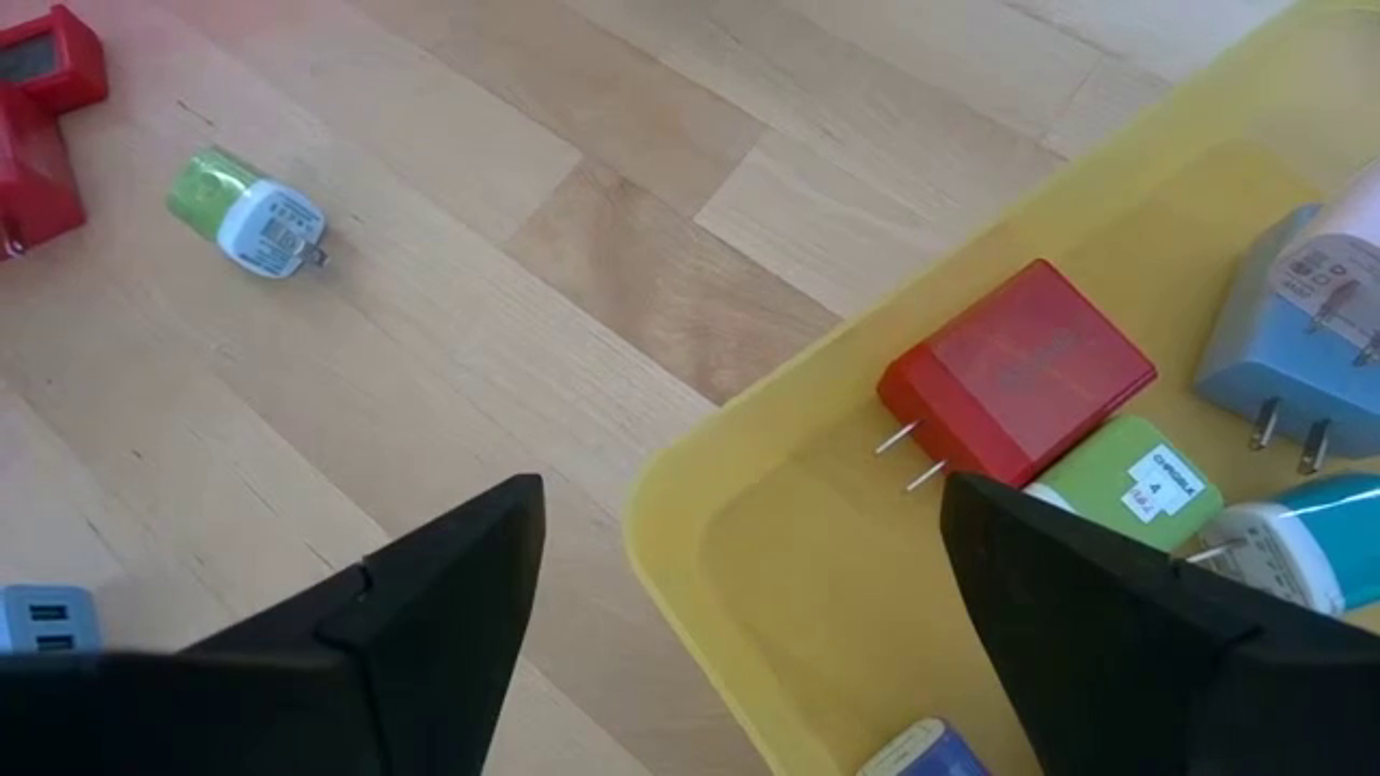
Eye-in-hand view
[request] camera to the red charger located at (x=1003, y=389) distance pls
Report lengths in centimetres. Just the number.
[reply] 18.3
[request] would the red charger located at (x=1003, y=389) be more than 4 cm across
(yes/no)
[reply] Yes.
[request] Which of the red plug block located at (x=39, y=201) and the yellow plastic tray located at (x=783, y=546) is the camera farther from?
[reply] red plug block
